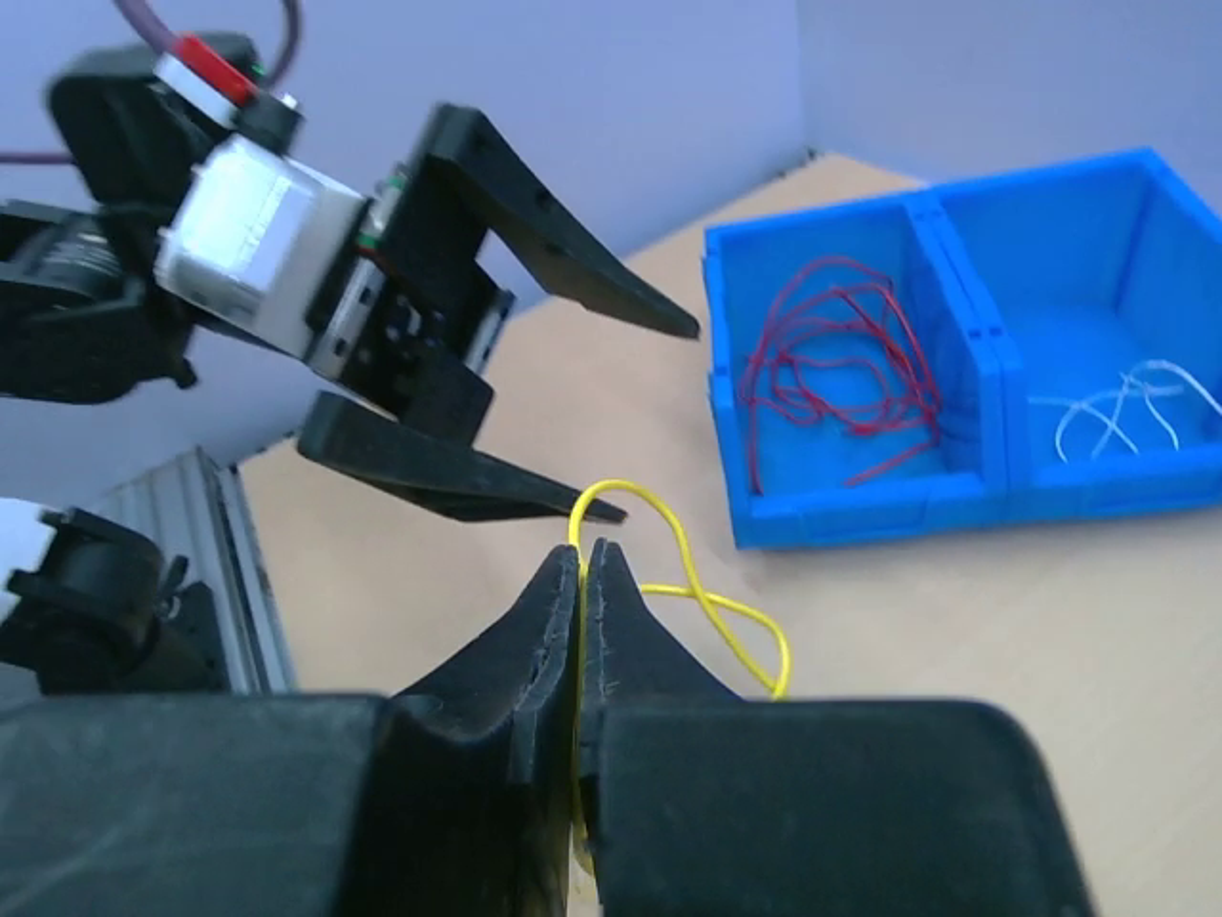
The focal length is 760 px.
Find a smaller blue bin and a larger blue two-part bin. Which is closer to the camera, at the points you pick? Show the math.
Smaller blue bin: pixel (951, 488), depth ~ 41.3 cm
Larger blue two-part bin: pixel (1089, 262), depth ~ 54.3 cm
Compare the depths: 41.3 < 54.3
Answer: smaller blue bin
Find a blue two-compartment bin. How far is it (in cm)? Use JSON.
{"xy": [1054, 277], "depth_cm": 55.3}
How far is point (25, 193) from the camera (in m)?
0.553
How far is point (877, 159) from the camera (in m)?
0.797
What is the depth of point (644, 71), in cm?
74.0
